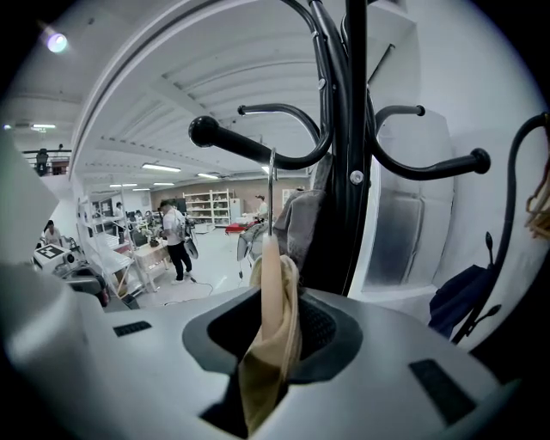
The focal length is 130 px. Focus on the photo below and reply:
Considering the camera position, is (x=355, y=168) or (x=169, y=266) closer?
(x=355, y=168)

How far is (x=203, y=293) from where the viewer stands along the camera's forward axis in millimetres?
1961

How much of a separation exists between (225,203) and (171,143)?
2.79m

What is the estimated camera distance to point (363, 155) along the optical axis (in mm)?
92

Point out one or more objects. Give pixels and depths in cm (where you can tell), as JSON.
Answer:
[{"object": "navy garment", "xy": [460, 296]}, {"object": "rack pole", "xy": [352, 130], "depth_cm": 8.6}, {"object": "wooden hanger", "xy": [271, 276]}]

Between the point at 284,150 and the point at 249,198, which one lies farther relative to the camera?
the point at 249,198

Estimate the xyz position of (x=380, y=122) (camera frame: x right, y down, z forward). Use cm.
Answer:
(12.4, -11.7, 10.5)

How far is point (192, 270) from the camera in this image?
103.85 inches

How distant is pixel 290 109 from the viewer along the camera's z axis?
141 mm

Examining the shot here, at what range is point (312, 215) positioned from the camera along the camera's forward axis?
12.3 centimetres

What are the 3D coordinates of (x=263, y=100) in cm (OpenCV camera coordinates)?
(-15.4, -162.1, 136.5)

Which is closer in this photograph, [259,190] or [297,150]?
[297,150]

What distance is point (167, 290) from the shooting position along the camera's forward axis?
6.130 feet

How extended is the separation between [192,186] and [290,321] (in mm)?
5845

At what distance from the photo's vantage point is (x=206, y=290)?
203.4cm

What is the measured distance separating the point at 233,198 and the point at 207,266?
2.71 meters

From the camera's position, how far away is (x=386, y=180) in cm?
29.8

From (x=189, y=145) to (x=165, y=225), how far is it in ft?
6.30
